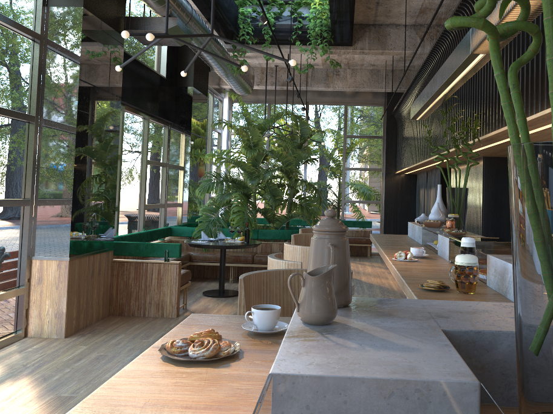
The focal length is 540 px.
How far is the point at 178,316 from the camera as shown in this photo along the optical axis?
21.4ft

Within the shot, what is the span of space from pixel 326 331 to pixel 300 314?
0.08 meters

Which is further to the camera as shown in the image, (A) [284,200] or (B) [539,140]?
(A) [284,200]

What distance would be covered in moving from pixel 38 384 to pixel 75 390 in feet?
1.09

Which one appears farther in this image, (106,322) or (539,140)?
(106,322)

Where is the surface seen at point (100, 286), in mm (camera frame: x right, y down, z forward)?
(-1934, 868, 6244)

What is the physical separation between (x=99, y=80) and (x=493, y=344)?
560cm

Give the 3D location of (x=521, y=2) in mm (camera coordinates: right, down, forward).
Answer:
(483, -404, 1004)

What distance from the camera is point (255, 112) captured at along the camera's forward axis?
44.5 ft

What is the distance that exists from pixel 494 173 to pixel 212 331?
20.2 feet

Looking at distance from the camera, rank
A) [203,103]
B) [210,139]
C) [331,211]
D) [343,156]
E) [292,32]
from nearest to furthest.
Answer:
1. [331,211]
2. [292,32]
3. [203,103]
4. [210,139]
5. [343,156]

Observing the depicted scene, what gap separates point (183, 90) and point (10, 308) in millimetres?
5096

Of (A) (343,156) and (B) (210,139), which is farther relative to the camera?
(A) (343,156)

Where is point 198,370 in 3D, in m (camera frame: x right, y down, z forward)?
(-0.18, 0.38, 1.31)

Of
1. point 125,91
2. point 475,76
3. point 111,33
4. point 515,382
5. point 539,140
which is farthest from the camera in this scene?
point 125,91

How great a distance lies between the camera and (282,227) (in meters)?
10.3

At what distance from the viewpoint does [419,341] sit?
1.01m

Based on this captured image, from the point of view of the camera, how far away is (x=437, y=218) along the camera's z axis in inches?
189

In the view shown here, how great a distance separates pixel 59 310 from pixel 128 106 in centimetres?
322

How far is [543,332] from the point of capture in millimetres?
876

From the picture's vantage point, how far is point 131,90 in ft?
24.7

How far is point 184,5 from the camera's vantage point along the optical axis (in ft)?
21.0

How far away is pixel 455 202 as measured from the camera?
4.86m
